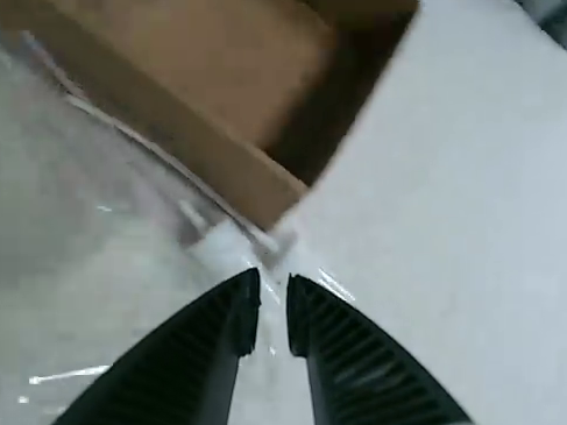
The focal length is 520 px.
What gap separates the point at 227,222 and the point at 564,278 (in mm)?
224

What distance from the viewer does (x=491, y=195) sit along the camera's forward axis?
330 millimetres

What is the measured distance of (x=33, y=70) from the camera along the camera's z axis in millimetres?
240

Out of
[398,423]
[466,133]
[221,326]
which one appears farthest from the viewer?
[466,133]

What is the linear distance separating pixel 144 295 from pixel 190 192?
0.168 feet

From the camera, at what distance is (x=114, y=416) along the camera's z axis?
85mm

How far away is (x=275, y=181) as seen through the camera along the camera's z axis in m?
0.218

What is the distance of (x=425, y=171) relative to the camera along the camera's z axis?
0.313 m

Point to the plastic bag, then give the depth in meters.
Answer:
(68, 205), 0.226 meters

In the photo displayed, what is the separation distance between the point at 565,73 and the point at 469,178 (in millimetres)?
165

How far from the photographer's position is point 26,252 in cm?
21.3

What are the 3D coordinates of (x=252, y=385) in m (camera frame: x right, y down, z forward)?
(-0.013, 0.074, 0.224)

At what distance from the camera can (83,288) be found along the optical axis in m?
0.215

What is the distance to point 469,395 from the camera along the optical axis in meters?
0.262

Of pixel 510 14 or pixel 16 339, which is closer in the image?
pixel 16 339

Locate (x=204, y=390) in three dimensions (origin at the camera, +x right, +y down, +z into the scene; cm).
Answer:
(-1.4, 3.2, 9.4)

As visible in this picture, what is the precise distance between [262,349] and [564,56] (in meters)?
0.360

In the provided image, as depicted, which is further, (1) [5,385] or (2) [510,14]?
(2) [510,14]
